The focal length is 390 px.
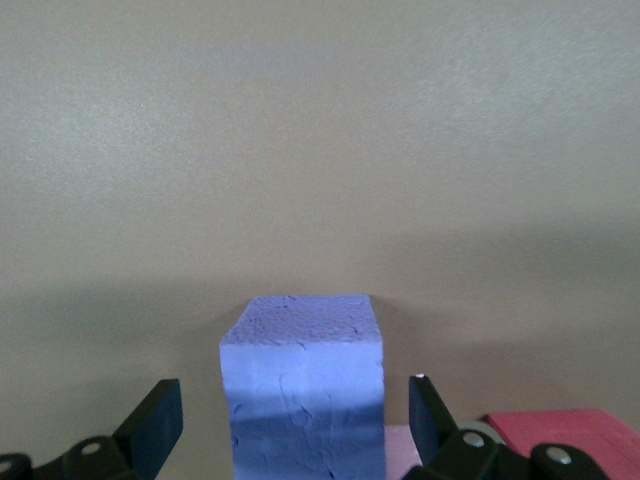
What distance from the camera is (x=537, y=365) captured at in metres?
0.199

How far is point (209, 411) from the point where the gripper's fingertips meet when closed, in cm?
7.4

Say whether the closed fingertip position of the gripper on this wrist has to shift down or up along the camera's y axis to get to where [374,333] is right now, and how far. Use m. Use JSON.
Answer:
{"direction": "up", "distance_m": 0.025}

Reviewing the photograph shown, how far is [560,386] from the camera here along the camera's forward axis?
200mm

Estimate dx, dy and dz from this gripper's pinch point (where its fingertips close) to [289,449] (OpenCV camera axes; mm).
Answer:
(-1, 18, -20)

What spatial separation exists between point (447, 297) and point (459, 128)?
0.275 feet

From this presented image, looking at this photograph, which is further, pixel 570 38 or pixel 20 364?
pixel 20 364

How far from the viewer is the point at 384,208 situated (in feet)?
0.630

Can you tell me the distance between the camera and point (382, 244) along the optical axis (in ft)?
0.637

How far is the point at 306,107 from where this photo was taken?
18.7cm

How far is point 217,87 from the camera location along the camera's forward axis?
188 mm

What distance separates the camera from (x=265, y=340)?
14.2cm

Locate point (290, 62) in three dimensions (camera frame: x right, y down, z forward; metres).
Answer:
(-0.015, -0.086, 0.185)

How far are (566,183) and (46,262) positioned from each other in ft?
0.877

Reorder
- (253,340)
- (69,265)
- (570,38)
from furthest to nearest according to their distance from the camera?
(69,265) > (570,38) > (253,340)

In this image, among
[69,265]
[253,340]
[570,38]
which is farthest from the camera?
[69,265]

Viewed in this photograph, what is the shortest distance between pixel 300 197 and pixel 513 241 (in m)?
0.108

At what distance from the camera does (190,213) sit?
0.641ft

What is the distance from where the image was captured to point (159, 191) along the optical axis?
7.66 inches

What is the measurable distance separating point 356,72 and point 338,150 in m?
0.038

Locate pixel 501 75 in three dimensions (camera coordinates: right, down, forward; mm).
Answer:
(85, -79, 183)

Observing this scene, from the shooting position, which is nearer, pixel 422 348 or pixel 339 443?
pixel 339 443

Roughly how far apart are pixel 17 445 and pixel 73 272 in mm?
106

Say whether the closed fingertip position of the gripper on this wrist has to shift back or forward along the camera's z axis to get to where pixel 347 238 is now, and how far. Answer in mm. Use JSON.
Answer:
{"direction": "forward", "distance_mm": 31}

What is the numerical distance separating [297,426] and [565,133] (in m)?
0.180

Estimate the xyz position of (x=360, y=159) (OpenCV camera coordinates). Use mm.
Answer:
(19, -40, 190)
